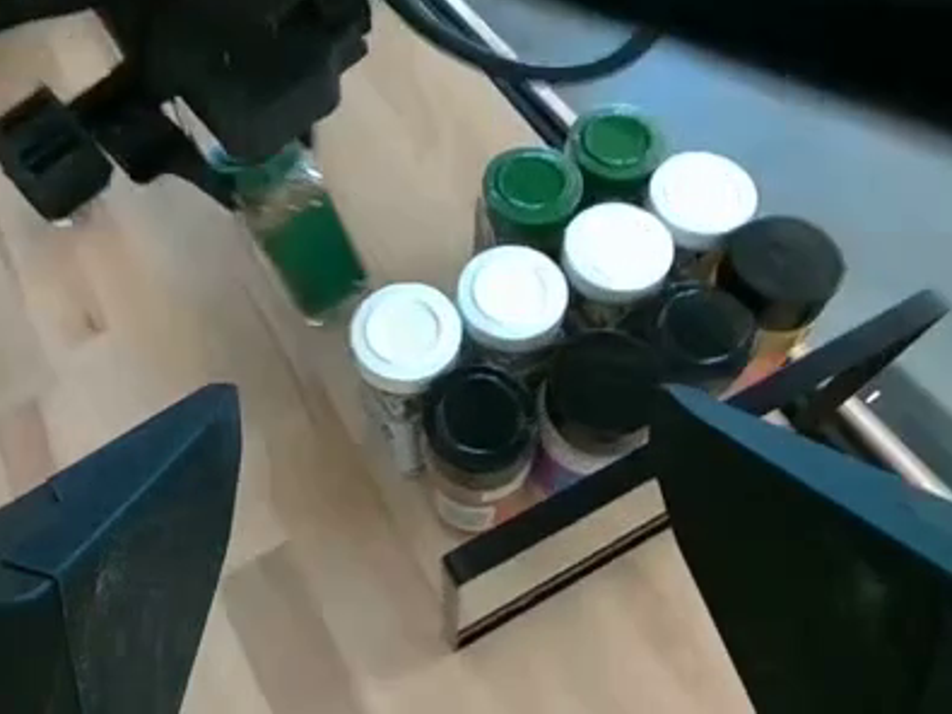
Suppose the photo is turned upside down. Does the green-lidded jar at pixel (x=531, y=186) end up nearer the bottom than the white lid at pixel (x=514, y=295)?
Answer:
yes
Would a small move of the gripper to the camera's right take it farther from the white lid?
Answer:
no
